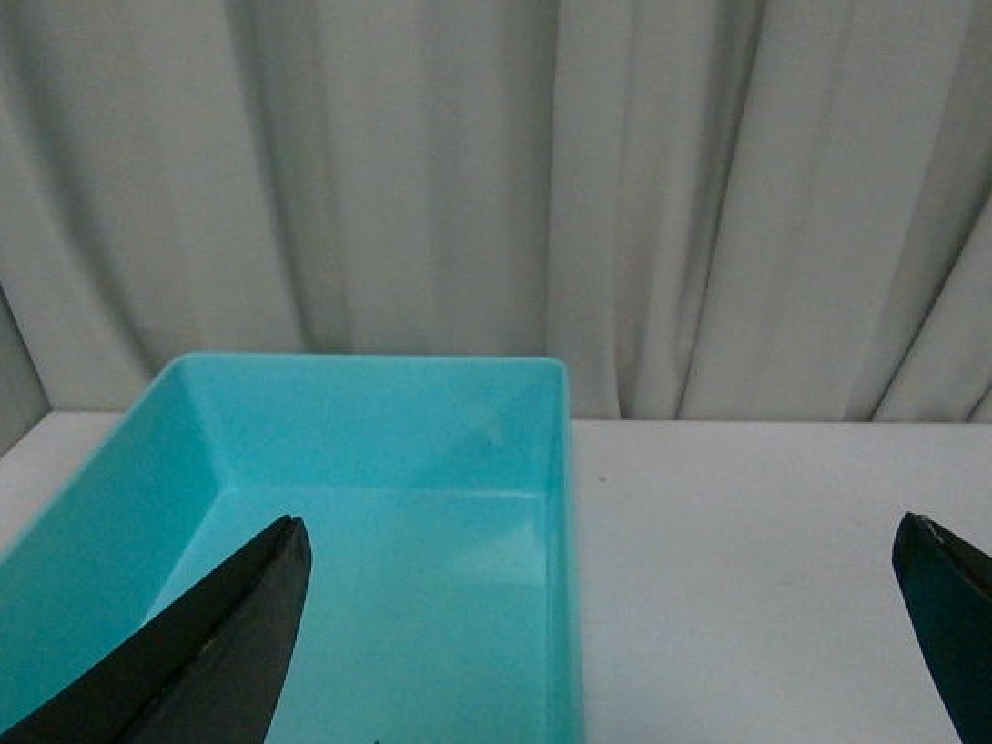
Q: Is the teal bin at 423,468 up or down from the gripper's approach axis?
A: down
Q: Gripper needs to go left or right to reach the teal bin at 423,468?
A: left
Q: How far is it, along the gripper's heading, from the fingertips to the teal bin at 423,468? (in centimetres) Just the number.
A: 30.1
